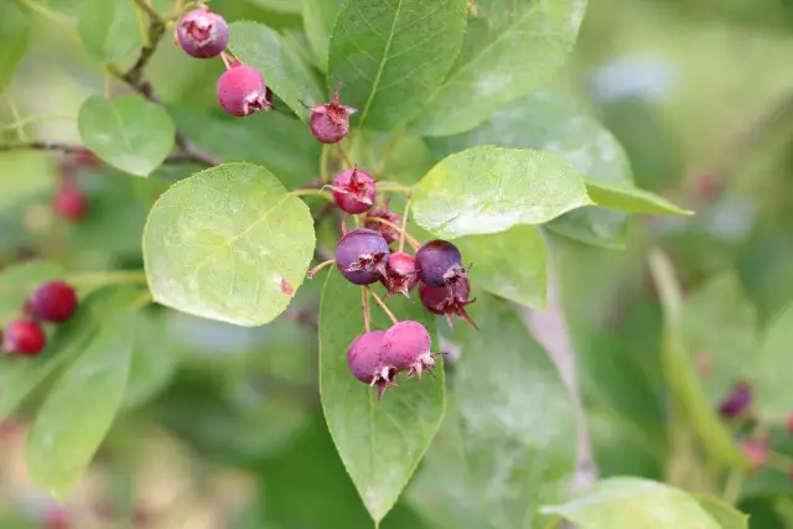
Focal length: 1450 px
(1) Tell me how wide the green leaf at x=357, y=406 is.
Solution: 23 mm.
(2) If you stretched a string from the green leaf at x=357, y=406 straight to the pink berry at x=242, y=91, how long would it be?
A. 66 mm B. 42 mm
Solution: A. 66 mm
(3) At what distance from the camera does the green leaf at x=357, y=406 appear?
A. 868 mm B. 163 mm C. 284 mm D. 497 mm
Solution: C. 284 mm
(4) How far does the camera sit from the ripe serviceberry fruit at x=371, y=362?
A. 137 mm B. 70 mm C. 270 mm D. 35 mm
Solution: C. 270 mm
